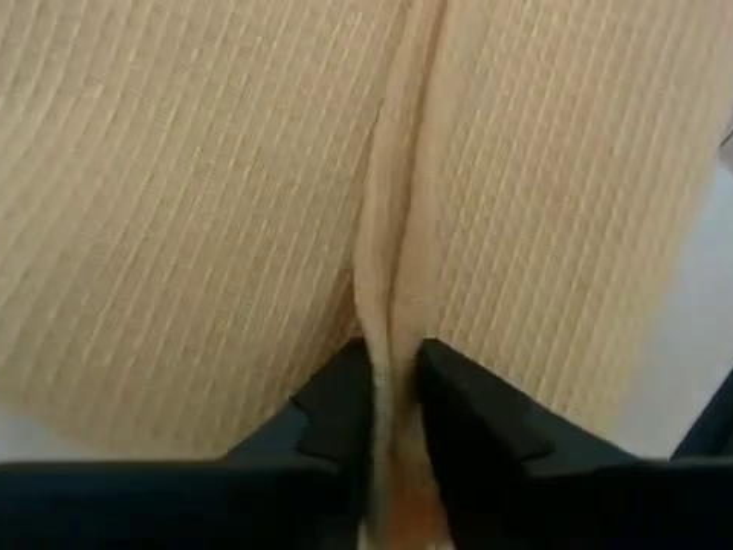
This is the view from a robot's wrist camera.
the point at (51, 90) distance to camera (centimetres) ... 9.6
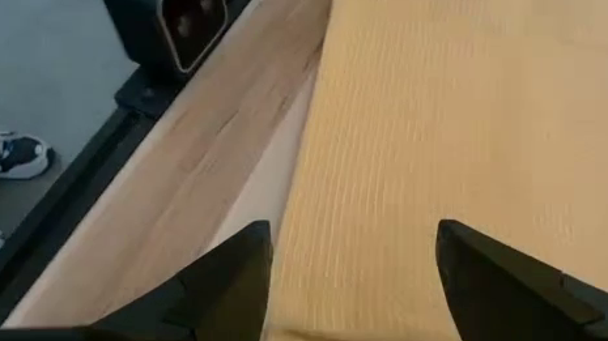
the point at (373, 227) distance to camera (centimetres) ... 18.2
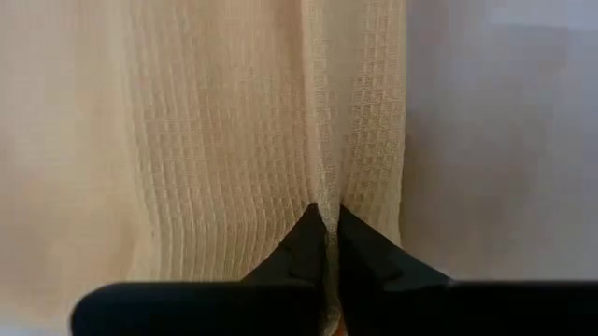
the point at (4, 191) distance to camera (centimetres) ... 14.4
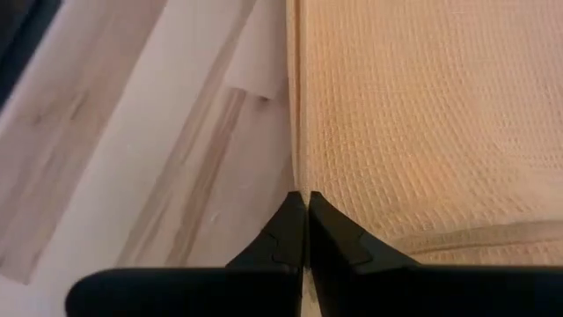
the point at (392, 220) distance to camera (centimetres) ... 12.3
